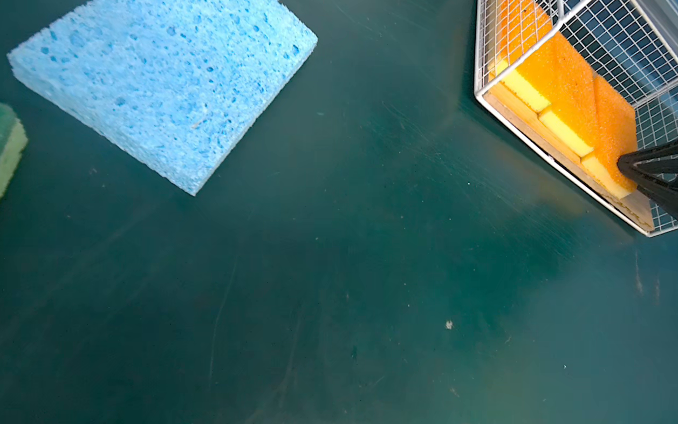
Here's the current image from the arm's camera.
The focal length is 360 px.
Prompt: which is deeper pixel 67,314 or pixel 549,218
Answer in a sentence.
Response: Between pixel 67,314 and pixel 549,218, the more distant from the lens is pixel 549,218.

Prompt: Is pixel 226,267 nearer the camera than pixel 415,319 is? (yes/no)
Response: yes

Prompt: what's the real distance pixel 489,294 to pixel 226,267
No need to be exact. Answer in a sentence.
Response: The straight-line distance between pixel 489,294 and pixel 226,267 is 7 inches.

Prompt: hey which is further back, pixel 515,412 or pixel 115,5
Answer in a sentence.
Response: Of pixel 515,412 and pixel 115,5, the more remote from the camera is pixel 515,412.

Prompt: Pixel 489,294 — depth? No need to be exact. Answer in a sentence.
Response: Relative to the camera, pixel 489,294 sits at a depth of 9 inches.

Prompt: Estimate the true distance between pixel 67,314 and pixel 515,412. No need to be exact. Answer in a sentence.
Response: The segment joining pixel 67,314 and pixel 515,412 has a length of 10 inches.

